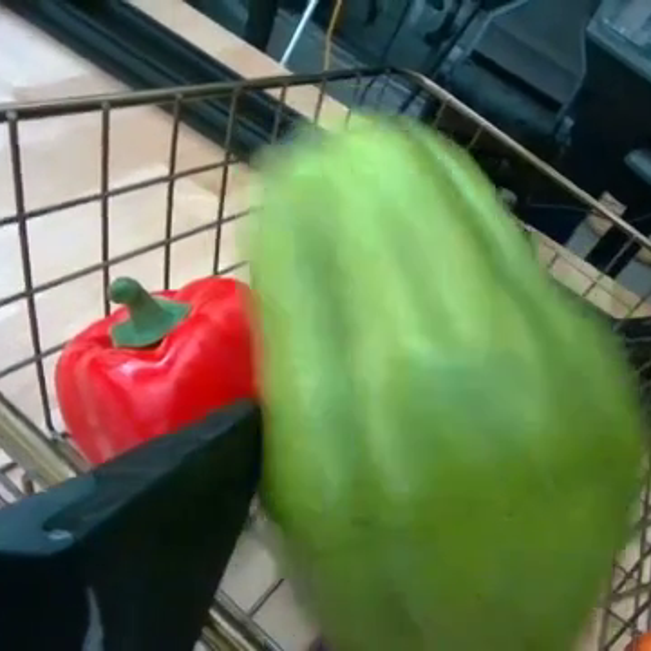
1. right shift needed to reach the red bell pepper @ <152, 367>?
no
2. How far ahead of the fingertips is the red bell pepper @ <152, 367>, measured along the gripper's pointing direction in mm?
62 mm
